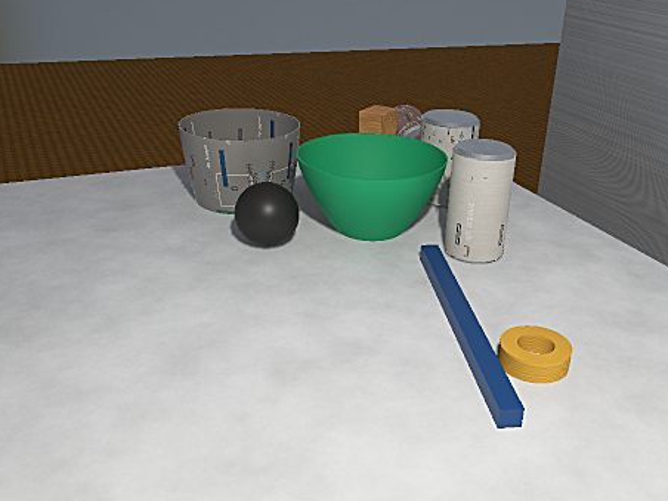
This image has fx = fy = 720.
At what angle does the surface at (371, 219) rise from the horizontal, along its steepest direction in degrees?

about 60°

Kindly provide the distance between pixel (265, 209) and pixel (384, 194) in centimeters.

about 13 cm

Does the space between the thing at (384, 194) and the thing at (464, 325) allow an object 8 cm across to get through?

no

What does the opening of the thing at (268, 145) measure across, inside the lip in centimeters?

about 14 cm

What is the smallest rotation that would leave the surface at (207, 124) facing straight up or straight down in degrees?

about 85°

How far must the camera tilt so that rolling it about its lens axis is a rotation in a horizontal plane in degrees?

about 65°

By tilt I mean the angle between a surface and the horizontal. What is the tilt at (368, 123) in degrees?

about 90°

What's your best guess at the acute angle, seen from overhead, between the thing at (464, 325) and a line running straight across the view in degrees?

about 85°

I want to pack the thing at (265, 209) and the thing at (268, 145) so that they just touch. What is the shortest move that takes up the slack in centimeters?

about 4 cm

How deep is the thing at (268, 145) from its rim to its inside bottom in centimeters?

about 9 cm

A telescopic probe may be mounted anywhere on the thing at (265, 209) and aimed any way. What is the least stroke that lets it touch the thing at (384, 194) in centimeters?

about 2 cm

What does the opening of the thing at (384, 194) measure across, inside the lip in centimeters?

about 17 cm

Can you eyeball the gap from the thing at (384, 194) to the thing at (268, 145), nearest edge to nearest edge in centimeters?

about 2 cm

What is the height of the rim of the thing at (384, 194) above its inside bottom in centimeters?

about 8 cm

